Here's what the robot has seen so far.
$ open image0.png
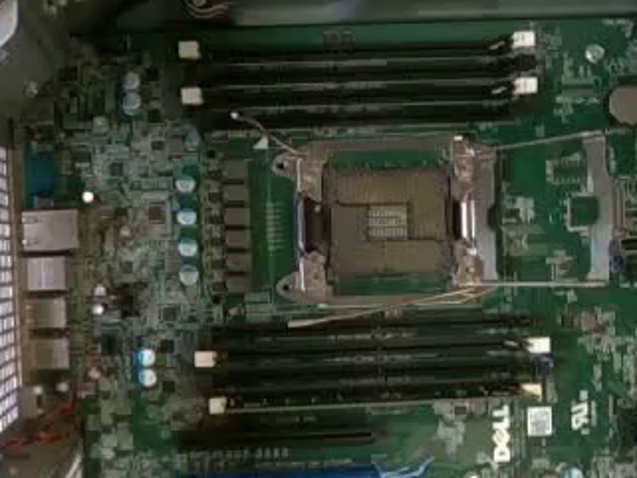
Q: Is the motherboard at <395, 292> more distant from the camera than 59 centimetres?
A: no
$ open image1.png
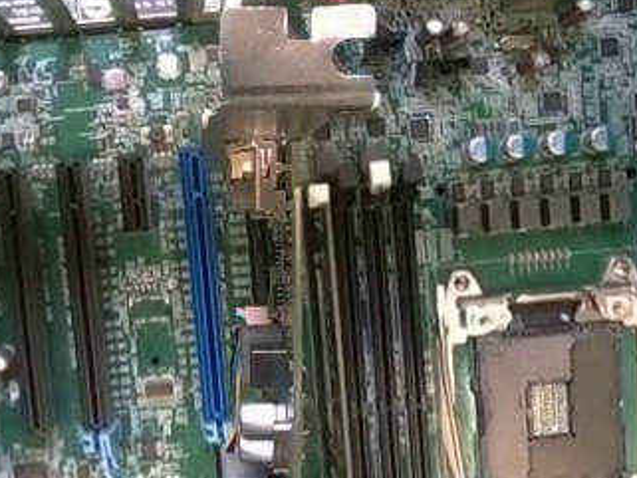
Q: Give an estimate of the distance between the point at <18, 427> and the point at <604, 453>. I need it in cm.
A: I'd say 20.4 centimetres.
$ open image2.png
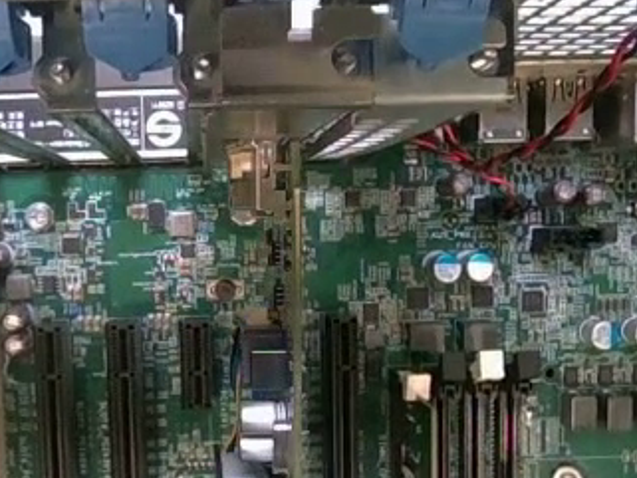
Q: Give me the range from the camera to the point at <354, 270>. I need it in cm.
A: 22.8 centimetres.
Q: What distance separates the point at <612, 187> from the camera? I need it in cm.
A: Its depth is about 24.0 centimetres.
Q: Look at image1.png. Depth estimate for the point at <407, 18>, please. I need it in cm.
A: Close to 27.3 centimetres.
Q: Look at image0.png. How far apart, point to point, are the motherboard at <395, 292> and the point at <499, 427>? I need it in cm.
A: It's about 7.9 centimetres.
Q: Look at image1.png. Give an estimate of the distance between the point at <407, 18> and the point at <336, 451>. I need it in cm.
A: My estimate is 14.8 centimetres.
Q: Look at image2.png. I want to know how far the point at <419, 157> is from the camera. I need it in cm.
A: Its depth is about 23.0 centimetres.
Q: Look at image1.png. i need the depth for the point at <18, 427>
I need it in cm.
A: The depth is 25.5 centimetres.
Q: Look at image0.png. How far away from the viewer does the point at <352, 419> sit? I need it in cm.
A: Roughly 36.0 centimetres from the viewpoint.
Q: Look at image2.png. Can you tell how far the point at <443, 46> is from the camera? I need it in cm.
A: Somewhere near 10.8 centimetres.
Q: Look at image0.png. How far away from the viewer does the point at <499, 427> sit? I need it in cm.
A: Around 37.1 centimetres.
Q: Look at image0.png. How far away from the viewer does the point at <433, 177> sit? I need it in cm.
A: The depth is 36.7 centimetres.
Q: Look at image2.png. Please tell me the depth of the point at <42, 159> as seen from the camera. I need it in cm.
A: 19.6 centimetres, roughly.
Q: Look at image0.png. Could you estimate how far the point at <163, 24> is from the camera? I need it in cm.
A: Around 34.2 centimetres.
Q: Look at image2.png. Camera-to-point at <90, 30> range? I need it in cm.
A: It's 9.7 centimetres away.
